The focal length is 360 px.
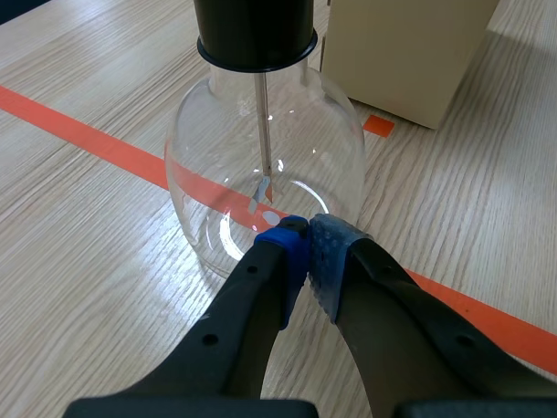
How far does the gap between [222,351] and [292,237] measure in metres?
0.053

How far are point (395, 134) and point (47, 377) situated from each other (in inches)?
10.00

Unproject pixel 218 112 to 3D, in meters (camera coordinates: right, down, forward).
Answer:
(-0.021, -0.035, 0.129)

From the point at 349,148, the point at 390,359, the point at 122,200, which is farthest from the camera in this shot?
the point at 122,200

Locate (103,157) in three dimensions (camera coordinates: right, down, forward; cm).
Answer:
(-12.2, -3.6, 24.9)

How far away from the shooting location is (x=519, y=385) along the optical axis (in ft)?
0.199

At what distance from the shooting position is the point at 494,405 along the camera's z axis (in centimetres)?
4.7

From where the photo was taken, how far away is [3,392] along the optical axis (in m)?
0.160

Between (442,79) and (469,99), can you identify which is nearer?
(442,79)

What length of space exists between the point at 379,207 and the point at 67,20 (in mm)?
369

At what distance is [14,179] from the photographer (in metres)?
0.238

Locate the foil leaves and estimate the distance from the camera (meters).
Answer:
(264, 190), 0.140 meters

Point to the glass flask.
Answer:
[259,164]

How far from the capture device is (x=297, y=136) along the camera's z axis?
0.135 m

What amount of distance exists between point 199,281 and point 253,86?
11.4cm

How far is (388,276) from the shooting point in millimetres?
97

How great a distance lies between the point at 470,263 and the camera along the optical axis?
19.8cm

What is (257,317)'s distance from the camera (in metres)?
0.086

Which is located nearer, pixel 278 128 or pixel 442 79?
pixel 278 128
